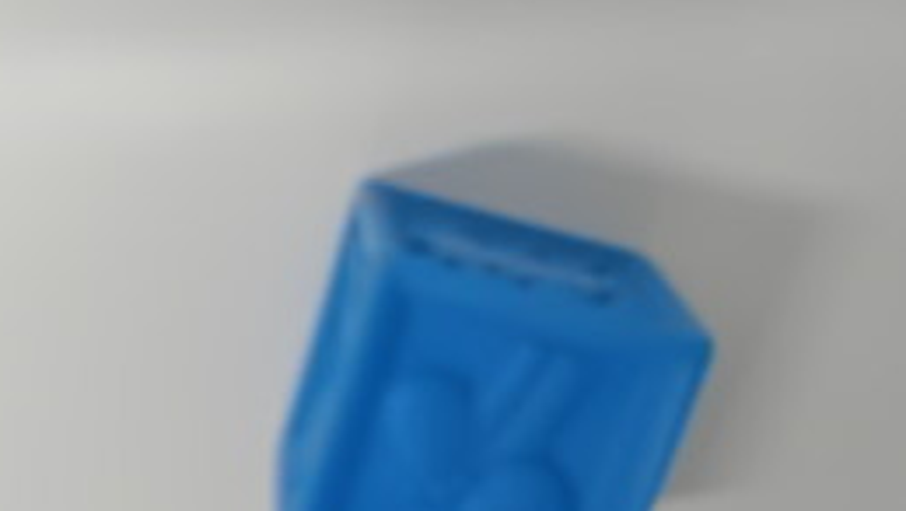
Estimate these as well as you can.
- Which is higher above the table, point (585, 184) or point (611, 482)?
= point (611, 482)
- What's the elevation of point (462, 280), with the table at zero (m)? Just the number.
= 0.047
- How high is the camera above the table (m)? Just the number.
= 0.305
